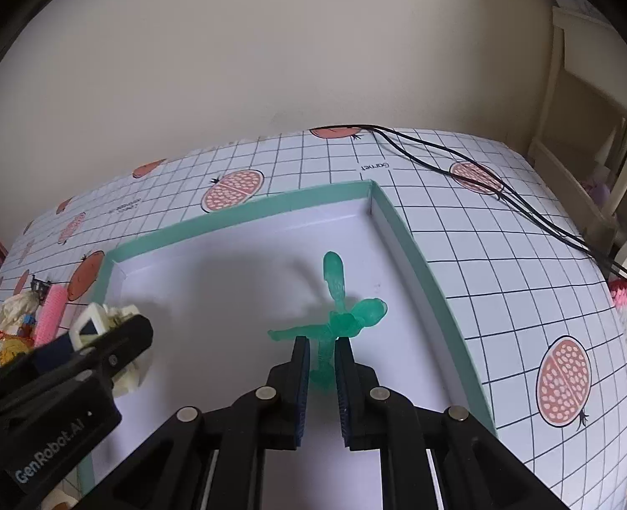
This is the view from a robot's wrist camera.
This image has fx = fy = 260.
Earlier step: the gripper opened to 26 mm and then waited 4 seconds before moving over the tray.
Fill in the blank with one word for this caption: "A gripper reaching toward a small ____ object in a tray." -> Green
Who is nearer to the camera, the green figurine at pixel (x=339, y=316) or the spot at pixel (x=133, y=147)? -> the green figurine at pixel (x=339, y=316)
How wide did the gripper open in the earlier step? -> The gripper opened to 26 mm.
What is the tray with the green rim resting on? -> It is resting on a white grid-patterned cloth with fruit prints.
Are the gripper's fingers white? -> No, they are black.
